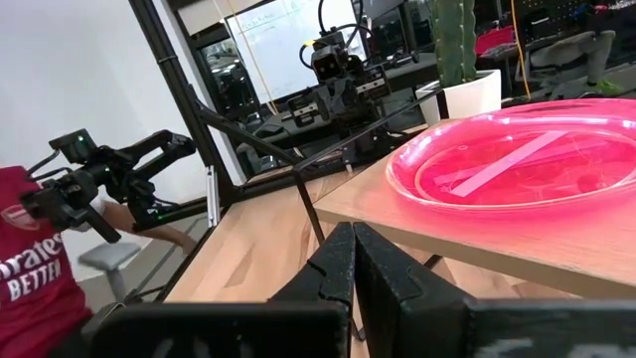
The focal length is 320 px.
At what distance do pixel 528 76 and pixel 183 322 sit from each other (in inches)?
115.12

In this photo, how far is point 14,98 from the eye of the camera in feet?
6.51

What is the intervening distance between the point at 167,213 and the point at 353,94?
0.61m

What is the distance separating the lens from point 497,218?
0.534ft

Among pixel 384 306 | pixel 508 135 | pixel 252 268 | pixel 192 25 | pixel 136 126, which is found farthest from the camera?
pixel 192 25

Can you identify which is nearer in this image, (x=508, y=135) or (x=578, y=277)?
(x=578, y=277)

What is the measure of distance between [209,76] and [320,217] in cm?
393.5

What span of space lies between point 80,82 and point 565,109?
2.93 metres

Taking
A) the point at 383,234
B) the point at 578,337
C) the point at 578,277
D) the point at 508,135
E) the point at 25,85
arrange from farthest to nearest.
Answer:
1. the point at 25,85
2. the point at 508,135
3. the point at 383,234
4. the point at 578,277
5. the point at 578,337

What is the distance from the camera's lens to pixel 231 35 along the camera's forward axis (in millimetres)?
3431

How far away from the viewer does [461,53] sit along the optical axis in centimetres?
54.4

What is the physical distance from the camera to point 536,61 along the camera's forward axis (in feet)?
7.52

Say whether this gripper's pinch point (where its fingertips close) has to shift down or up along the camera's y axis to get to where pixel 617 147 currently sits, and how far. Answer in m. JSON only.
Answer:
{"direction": "up", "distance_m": 0.036}

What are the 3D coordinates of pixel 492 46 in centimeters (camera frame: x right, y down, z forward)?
(125.1, -99.6, 240.8)

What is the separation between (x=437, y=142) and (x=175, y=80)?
2.196 ft

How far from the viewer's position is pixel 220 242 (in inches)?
24.41

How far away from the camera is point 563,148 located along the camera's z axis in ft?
0.66

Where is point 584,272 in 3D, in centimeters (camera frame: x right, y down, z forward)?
(9.5, 3.4, 11.8)

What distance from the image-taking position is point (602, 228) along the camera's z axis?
0.438 feet

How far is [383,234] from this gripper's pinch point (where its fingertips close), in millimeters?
94

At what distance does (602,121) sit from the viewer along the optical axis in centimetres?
21.0

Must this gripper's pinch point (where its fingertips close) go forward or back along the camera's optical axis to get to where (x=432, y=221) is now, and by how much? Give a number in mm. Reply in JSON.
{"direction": "forward", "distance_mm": 73}

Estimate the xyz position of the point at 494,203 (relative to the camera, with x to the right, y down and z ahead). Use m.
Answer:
(0.090, 0.013, 0.173)

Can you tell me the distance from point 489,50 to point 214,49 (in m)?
2.78

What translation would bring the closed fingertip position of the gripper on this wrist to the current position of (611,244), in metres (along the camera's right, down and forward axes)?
(0.101, 0.007, 0.016)

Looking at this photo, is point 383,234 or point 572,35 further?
point 572,35

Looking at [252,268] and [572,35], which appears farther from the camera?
[572,35]
